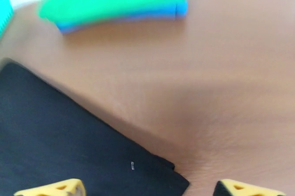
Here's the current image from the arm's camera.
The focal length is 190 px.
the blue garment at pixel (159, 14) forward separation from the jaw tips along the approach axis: 25 cm
